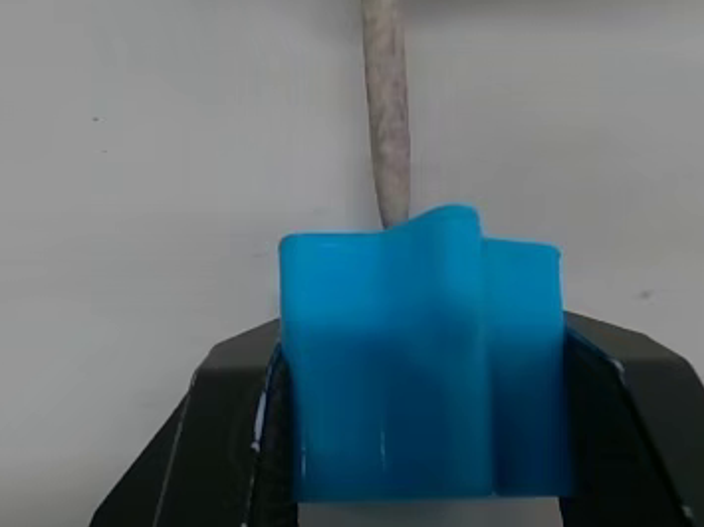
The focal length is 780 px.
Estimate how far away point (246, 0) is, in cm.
11.6
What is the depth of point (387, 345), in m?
0.083
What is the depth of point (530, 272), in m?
0.086
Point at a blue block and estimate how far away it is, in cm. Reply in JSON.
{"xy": [421, 327], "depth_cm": 8.1}
